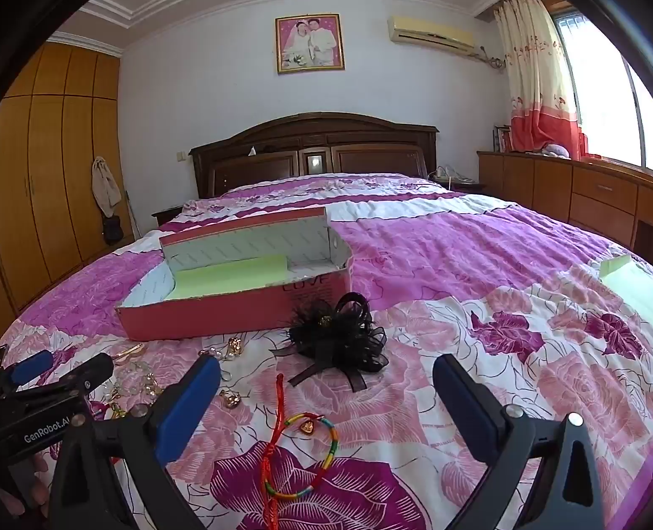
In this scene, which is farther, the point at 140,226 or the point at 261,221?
the point at 140,226

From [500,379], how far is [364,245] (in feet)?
0.978

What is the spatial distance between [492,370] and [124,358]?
13.95 inches

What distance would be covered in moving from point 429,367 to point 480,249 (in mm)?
314

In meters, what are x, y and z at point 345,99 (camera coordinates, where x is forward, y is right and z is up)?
(1.780, 0.152, 1.345)

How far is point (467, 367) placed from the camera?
163 mm

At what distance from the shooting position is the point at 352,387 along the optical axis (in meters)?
0.161

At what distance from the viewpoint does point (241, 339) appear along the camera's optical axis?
0.767 feet

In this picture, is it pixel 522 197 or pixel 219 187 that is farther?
pixel 219 187

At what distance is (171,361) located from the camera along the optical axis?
0.686ft

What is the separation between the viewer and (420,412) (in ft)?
0.433

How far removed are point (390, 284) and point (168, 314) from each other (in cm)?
24.5

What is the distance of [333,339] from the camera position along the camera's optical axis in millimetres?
179

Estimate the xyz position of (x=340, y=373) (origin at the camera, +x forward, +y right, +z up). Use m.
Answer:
(0.178, 0.011, -0.080)

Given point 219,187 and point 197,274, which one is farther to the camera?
point 219,187

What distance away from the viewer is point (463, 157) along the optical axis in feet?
6.412

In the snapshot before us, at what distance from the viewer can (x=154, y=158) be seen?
184.3 cm
